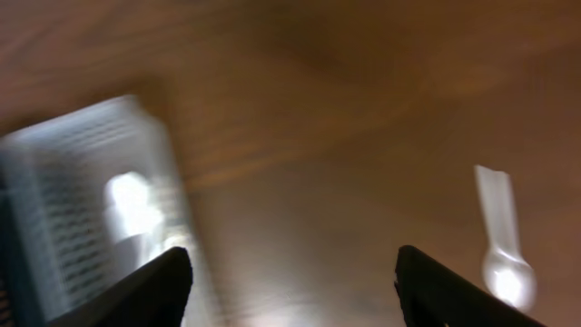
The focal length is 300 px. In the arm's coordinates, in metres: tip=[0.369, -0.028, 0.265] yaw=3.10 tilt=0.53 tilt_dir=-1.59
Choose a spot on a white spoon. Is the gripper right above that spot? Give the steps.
White spoon: pixel (509, 273)
Where the gripper would land: (290, 212)
Gap right in the picture ~ 0.271 m
Gap up in the picture ~ -0.073 m
Picture right, in the arm's axes = (cos(yaw), sin(yaw)) = (cos(3.10), sin(3.10)) = (-0.999, 0.042)
Picture up, in the arm's axes = (-sin(yaw), cos(yaw)) = (-0.042, -0.999)
Move = gap right * picture right + gap up * picture up = 0.271 * (-0.999, 0.042) + (-0.073) * (-0.042, -0.999) = (-0.268, 0.084) m
Target = tip + move = (0.369, -0.028) + (-0.268, 0.084) = (0.101, 0.056) m
Length of the move = sqrt((-0.268)**2 + 0.084**2) = 0.281 m
Lined up (within 0.02 m)? 0.281 >= 0.02, so no
